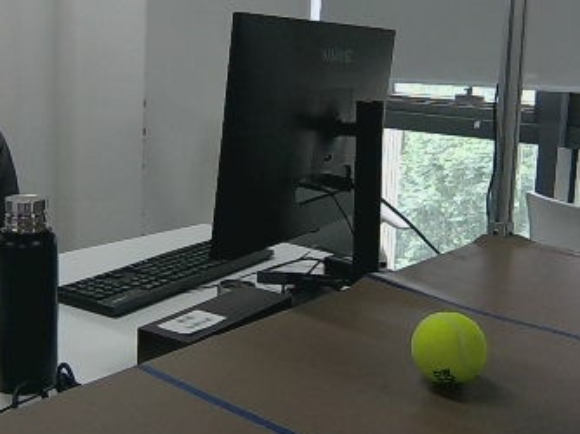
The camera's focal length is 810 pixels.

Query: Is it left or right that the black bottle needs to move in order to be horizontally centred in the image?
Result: Right.
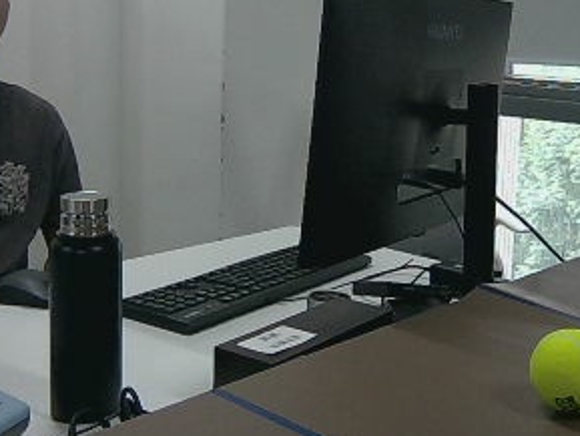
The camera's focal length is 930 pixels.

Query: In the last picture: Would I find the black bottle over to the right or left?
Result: Left.
